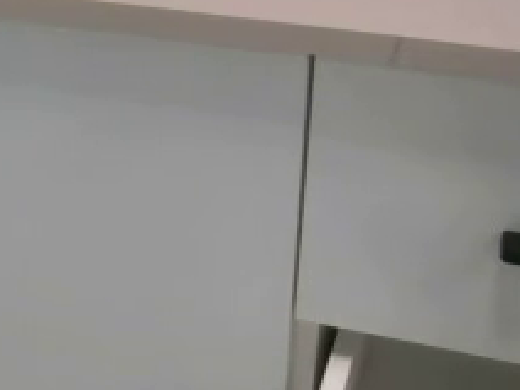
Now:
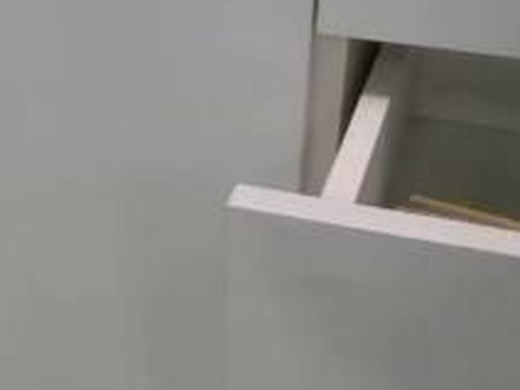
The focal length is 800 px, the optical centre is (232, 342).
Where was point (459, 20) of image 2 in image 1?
[402, 322]
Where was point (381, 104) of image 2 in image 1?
[345, 364]
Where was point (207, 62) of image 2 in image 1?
[211, 327]
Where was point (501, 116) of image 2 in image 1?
hidden
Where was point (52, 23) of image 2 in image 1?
[91, 290]
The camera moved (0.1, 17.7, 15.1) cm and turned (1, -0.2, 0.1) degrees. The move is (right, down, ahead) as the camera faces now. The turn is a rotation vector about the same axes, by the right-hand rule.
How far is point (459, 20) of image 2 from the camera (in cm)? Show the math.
Same point in image 1: (402, 322)
Lens distortion: small
With the camera's turn undone = (402, 322) rotated by (-1, 0.2, -0.1) degrees = (405, 336)
Parallax in y = 336 - 20 = 316 px
Pixels from centre = 336 - 342 = -6 px
Depth = (focal length * move down - pixels from centre * move ahead) / parallax = (800 * 17.7 - (-6) * 15.1) / 316 = (14160 - (-90.6)) / 316 = 14250.6 / 316 = 45.1 cm
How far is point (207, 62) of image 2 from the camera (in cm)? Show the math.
Same point in image 1: (211, 327)
Lens distortion: small
With the camera's turn undone = (211, 327) rotated by (-1, 0.2, -0.1) degrees = (214, 341)
Parallax in y = 341 - 62 = 279 px
Pixels from centre = 341 - 342 = -1 px
Depth = (focal length * move down - pixels from centre * move ahead) / parallax = (800 * 17.7 - (-1) * 15.1) / 279 = (14160 - (-15.1)) / 279 = 14175.1 / 279 = 50.8 cm
